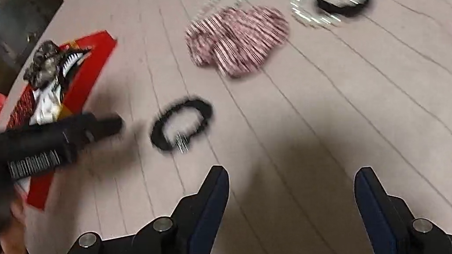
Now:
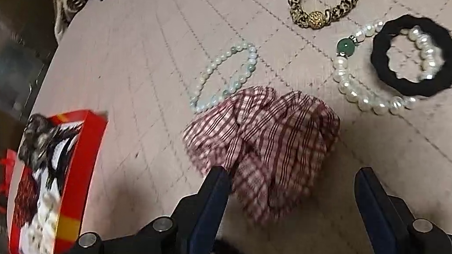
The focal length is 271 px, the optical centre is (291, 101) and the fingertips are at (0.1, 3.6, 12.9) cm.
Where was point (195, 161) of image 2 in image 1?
[190, 45]
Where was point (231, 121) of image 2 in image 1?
[222, 21]
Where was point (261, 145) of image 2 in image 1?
[238, 29]
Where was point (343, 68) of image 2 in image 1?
[297, 3]
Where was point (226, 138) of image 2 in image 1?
[216, 29]
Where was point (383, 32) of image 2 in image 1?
out of view
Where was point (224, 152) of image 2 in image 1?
[213, 37]
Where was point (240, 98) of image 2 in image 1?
[229, 10]
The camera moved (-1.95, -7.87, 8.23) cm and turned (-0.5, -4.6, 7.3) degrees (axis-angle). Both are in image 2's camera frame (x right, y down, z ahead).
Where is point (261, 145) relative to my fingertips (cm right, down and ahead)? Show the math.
Match in image 1: (238, 29)
Lens distortion: small
Corrected for the turn = (238, 29) rotated by (0.5, 4.6, -7.3) degrees = (251, 33)
Shift in y = 33 - 145 = -112 px
Pixels from centre = 33 - 101 = -68 px
Depth = (focal length * move down - pixels from centre * move ahead) / shift = (271 * (-7.87) - (-68) * 8.23) / (-112) = (-2132.77 - (-559.64)) / (-112) = -1573.13 / (-112) = 14.0 cm
Right of the camera = (x - centre x) * depth / focal length = (261 - 291) * 14.0 / 271 = -1.5 cm
Down from the camera = (y - centre y) * depth / focal length = (145 - 101) * 14.0 / 271 = 2.3 cm
From the fingertips = (right, down, depth) - fingertips = (-1.5, 2.3, 14.0) - (0.1, 3.6, 12.9) = (-1.6, -1.3, 1.1) cm
Would closing now pinch that exact spot? maybe
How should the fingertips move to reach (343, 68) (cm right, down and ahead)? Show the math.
Match in image 1: (297, 3)
Lens distortion: too large to triangulate
Depth ≈ 16.9 cm
Right of the camera = (x - centre x) * depth / focal length = (343 - 291) * 16.9 / 271 = 3.2 cm
Down from the camera = (y - centre y) * depth / focal length = (68 - 101) * 16.9 / 271 = -2.1 cm
From the fingertips = (right, down, depth) - fingertips = (3.2, -2.1, 16.9) - (0.1, 3.6, 12.9) = (3.1, -5.7, 4.0) cm
Would closing now pinch that exact spot? no
